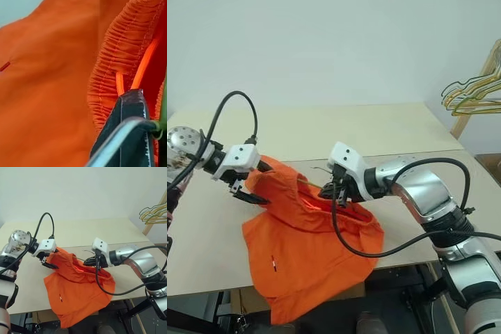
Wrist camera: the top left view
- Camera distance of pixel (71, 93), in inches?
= 9
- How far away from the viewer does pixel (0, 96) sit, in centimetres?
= 24
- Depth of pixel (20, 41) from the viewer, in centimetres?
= 26
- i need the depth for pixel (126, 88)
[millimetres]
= 127
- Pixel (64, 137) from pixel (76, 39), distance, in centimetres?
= 9
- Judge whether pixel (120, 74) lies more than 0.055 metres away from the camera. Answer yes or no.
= Yes.
